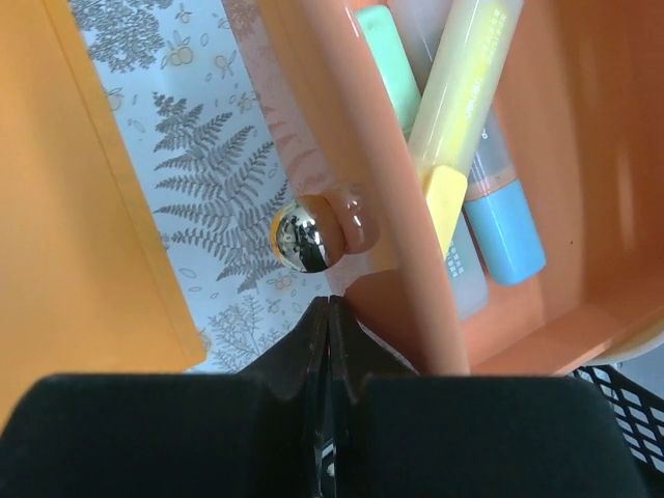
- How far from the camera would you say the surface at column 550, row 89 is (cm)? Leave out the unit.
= 17.3
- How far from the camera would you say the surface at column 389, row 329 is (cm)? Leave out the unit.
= 10.5
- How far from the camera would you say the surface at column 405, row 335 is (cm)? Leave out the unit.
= 9.7
